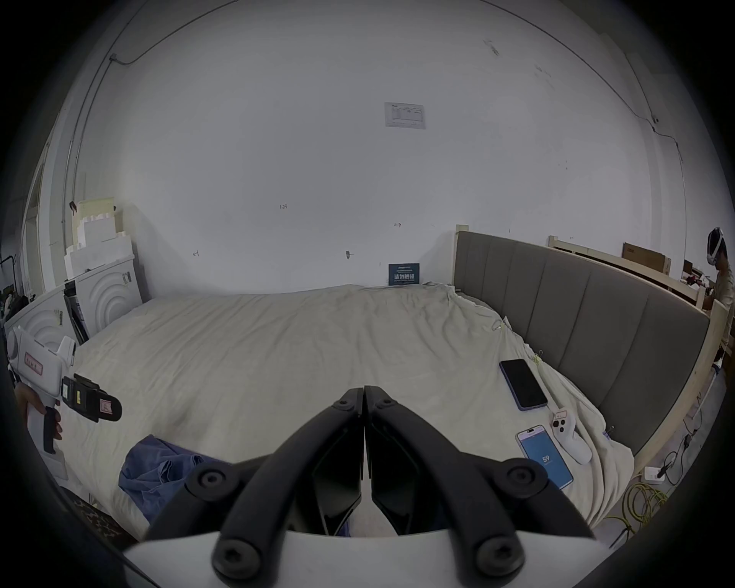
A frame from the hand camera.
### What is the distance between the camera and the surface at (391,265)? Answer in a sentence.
That's 120.0 centimeters.

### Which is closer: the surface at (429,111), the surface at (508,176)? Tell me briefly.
The surface at (429,111), it seems.

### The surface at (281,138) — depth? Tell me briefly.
Estimated at 91.9 centimeters.

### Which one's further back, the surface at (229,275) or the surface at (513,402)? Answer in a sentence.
The surface at (229,275) is the farther one.

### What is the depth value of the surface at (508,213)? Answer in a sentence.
The camera is 112.5 centimeters from the surface at (508,213).

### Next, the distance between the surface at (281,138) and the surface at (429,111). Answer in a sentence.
I get 83.4 centimeters.

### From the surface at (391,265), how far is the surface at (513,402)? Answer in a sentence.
It's about 93.9 centimeters.

